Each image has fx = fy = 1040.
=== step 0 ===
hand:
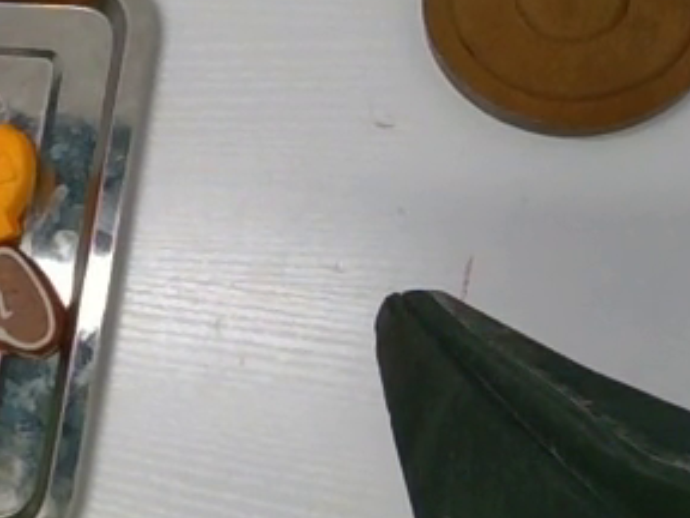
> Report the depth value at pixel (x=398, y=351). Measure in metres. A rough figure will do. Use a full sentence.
Pixel (x=398, y=351) lies at roughly 0.15 meters from the camera.
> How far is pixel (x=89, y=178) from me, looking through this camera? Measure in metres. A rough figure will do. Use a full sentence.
From the viewpoint of this photo, pixel (x=89, y=178) is 0.42 meters away.
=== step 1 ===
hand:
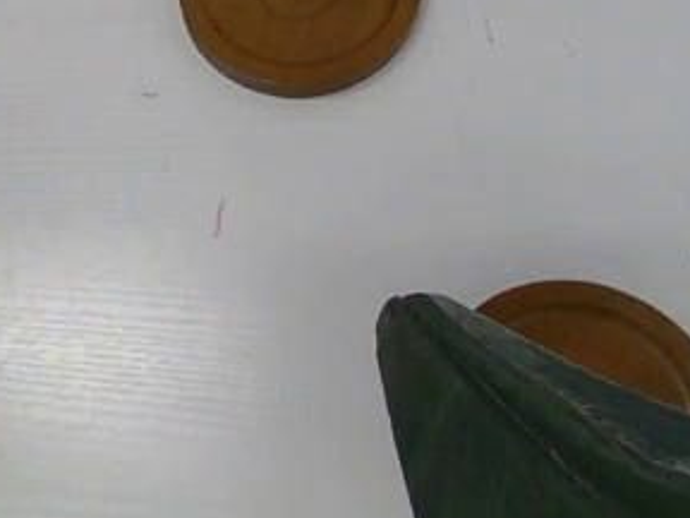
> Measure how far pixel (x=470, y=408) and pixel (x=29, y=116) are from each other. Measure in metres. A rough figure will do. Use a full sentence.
From pixel (x=470, y=408) to pixel (x=29, y=116) it is 0.38 meters.
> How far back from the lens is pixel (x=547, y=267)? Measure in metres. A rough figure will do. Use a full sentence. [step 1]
By my estimate, pixel (x=547, y=267) is 0.45 meters from the camera.
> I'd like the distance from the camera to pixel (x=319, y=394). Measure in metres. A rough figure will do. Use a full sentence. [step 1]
Pixel (x=319, y=394) has a depth from the camera of 0.43 meters.
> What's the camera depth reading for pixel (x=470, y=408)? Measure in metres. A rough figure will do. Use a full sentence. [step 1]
From where the picture was taken, pixel (x=470, y=408) is about 0.12 meters away.
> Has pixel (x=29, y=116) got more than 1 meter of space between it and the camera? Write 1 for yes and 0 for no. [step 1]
0
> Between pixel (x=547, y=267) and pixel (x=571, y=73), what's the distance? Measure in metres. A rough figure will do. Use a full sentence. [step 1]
The straight-line distance between pixel (x=547, y=267) and pixel (x=571, y=73) is 0.09 meters.
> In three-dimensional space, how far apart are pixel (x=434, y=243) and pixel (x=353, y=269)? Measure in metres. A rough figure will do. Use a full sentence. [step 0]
The segment joining pixel (x=434, y=243) and pixel (x=353, y=269) has a length of 0.03 meters.
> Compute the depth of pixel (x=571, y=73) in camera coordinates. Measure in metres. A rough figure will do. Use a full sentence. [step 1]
Pixel (x=571, y=73) appears at a camera distance of 0.47 meters.
